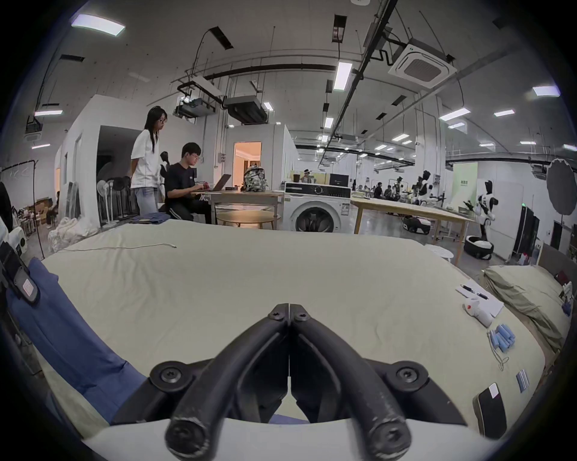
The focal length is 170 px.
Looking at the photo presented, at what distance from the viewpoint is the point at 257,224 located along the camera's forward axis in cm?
177.1

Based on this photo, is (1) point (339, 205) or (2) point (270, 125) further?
(2) point (270, 125)

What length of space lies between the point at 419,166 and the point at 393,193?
1.564 metres

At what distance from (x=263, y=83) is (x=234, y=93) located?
133.1 cm

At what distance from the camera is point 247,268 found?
1.819 feet

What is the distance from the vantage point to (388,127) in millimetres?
6347

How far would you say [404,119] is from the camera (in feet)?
16.847

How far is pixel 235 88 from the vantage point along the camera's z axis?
491.7cm

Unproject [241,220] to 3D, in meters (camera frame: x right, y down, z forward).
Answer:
(-0.488, -0.102, 1.732)

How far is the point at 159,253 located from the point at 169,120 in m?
5.837

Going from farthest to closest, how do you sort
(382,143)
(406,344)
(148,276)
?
(382,143)
(148,276)
(406,344)

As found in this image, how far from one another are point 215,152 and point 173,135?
166.9 centimetres

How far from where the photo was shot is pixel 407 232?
3771mm

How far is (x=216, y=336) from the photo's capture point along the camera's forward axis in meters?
0.279

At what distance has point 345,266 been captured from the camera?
0.600 meters

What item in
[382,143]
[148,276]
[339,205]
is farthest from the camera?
[382,143]

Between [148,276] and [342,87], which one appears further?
[342,87]

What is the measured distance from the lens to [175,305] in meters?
0.334

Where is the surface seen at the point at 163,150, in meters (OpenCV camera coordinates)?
(-3.805, -2.442, 3.898)

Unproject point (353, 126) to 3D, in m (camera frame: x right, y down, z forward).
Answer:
(3.305, -5.304, 7.237)

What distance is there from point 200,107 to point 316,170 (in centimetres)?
571.5

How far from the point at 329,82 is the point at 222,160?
5368mm

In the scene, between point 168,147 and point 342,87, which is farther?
point 168,147
